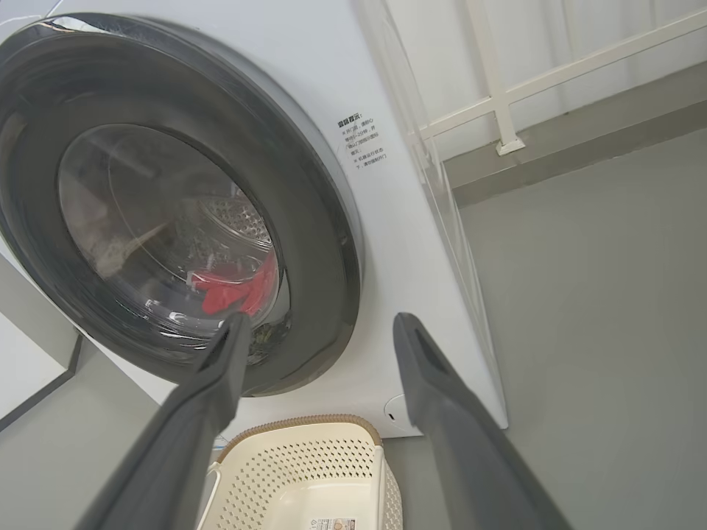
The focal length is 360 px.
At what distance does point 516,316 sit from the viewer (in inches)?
26.17

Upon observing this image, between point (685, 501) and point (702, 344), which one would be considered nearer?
point (685, 501)

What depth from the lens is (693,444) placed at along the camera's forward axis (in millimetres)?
421

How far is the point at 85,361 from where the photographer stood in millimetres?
1405

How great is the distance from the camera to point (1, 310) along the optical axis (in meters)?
1.181

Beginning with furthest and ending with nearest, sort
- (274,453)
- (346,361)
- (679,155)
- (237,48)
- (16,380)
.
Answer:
(16,380) → (679,155) → (274,453) → (346,361) → (237,48)

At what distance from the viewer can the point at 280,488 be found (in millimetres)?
560

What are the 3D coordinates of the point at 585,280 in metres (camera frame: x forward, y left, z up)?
(0.679, -0.411, -0.029)

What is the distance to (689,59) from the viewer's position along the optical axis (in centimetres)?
94.3

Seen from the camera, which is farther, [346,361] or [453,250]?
[346,361]

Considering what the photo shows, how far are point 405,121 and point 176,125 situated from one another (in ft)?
0.657

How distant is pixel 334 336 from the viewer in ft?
1.230

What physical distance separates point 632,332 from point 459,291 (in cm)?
35.9

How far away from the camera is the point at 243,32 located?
0.877ft

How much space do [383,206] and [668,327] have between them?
19.32 inches

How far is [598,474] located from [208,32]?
23.86 inches

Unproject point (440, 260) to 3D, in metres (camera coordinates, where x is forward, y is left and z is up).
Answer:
(0.359, -0.084, 0.003)

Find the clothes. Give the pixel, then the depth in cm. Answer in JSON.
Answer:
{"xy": [237, 290], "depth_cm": 49.1}

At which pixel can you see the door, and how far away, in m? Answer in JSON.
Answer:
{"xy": [311, 221], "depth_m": 0.308}
